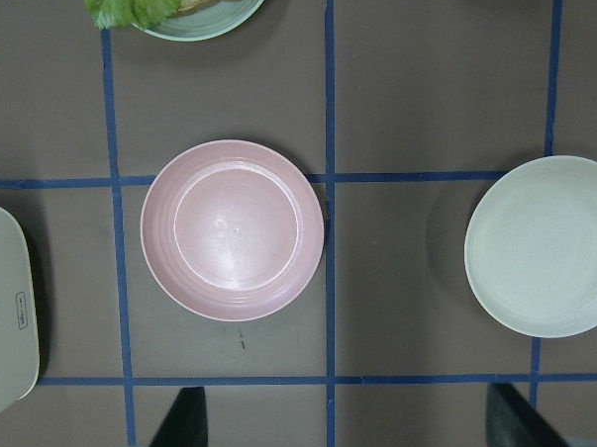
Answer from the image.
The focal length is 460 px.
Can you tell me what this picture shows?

It is a view from above of a few pale dishes, some leafy green food on a plate and a white object at the left, with dark gripper fingers at the bottom edge.

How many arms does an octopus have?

An octopus has eight arms.

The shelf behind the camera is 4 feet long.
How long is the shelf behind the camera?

4 feet.

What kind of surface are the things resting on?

They are on a flat grey-brown surface marked with a grid of dark blue lines.

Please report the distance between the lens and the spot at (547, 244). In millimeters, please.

512

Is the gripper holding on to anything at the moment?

No, the dark gripper fingers at the bottom edge look empty.

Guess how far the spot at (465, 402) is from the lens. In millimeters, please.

545

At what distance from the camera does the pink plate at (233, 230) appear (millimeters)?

528

